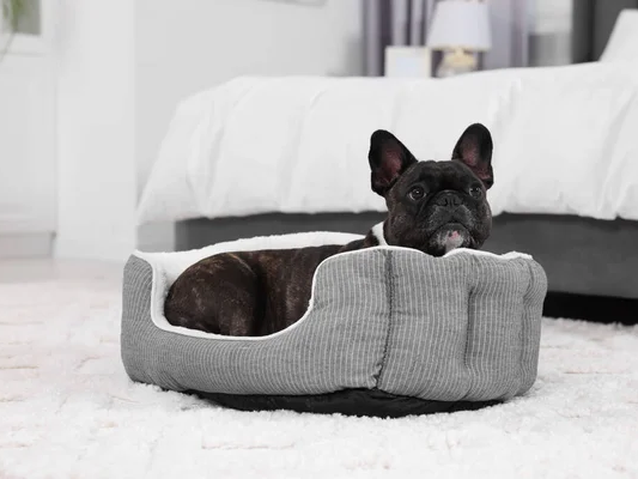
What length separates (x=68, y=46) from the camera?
4843 millimetres

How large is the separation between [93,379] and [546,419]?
2.73 ft

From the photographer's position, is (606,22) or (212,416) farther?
(606,22)

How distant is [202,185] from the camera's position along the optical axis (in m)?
3.13

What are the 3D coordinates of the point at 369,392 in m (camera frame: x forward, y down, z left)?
(1.46, 0.23, -0.08)

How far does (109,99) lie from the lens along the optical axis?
4.63 metres

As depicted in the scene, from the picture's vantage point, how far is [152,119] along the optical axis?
178 inches

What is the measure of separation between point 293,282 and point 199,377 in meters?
0.28

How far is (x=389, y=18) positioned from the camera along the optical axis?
18.8ft

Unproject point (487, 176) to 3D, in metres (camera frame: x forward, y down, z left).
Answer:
(1.74, -0.11, -0.30)

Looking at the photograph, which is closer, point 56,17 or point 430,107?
point 430,107

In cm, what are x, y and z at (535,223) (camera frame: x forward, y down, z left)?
(259, -4, -58)

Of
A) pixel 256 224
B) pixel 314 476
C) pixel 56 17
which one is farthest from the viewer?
pixel 56 17

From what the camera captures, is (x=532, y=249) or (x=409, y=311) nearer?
(x=409, y=311)

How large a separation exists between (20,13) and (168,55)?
873 mm

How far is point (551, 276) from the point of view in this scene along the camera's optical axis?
101 inches

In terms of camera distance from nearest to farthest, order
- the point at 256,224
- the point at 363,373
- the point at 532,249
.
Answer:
1. the point at 363,373
2. the point at 532,249
3. the point at 256,224

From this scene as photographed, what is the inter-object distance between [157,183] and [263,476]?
219 centimetres

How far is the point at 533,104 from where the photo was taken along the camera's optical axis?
2.61 m

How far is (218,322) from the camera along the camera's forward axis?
1.69m

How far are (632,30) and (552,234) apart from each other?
2.17 m

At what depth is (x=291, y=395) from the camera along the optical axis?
1.50 m

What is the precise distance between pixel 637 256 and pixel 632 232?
0.06m
